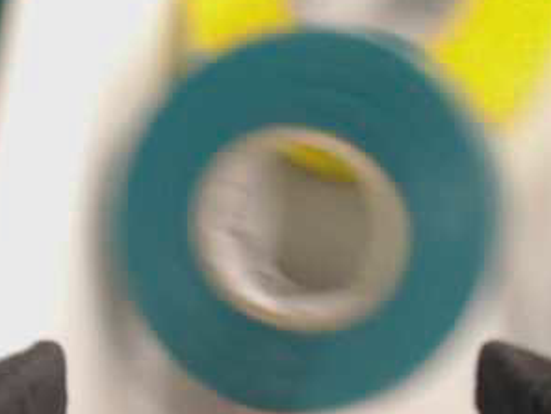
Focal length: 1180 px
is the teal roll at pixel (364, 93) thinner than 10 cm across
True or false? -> True.
